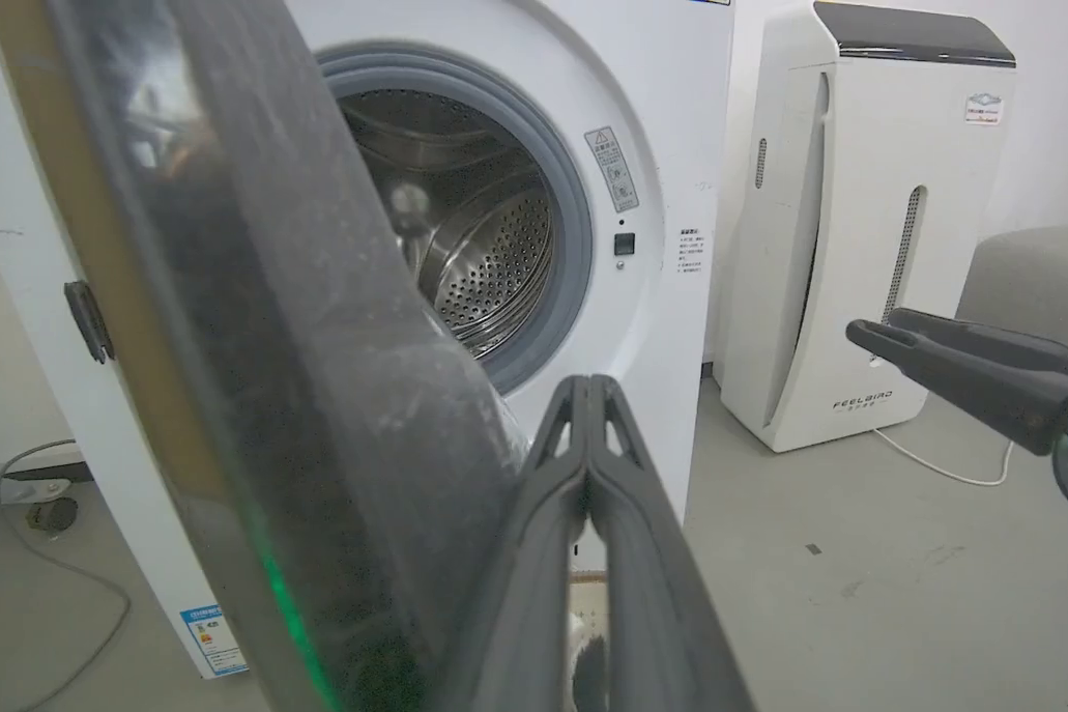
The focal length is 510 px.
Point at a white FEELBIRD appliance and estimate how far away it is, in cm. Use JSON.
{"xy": [850, 229], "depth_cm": 77.6}
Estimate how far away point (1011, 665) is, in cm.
59.5
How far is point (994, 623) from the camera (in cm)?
64.9
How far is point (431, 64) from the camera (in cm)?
39.9
